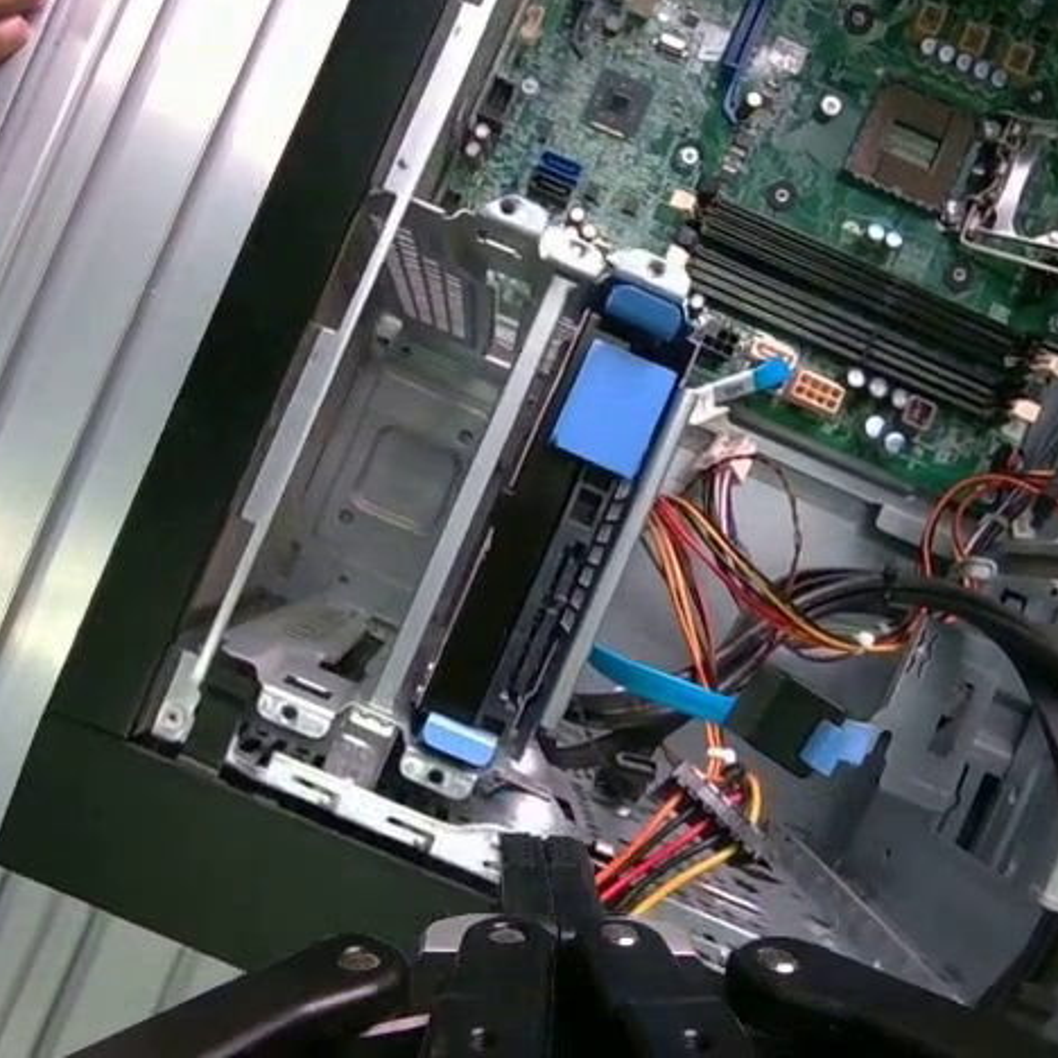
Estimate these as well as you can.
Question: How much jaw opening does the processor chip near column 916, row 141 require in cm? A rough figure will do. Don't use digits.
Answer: four centimetres

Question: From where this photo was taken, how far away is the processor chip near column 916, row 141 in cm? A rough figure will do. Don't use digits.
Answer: thirty-four centimetres

